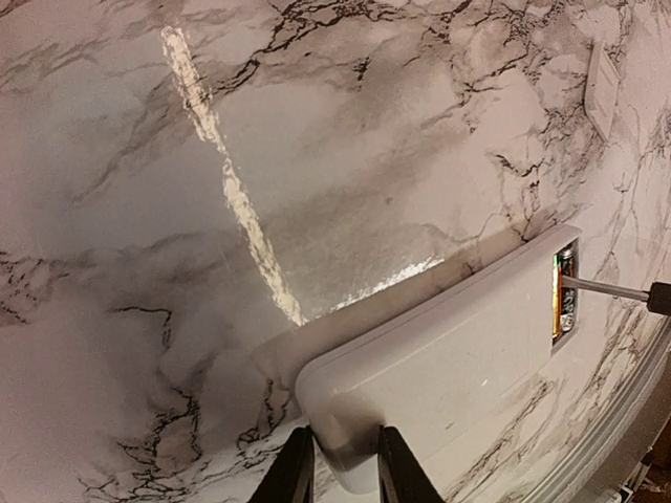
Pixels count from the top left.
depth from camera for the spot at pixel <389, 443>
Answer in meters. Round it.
It's about 0.08 m away.
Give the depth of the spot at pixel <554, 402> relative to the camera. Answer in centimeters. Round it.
Looks like 18 cm.
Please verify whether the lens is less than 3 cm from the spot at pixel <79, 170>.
No.
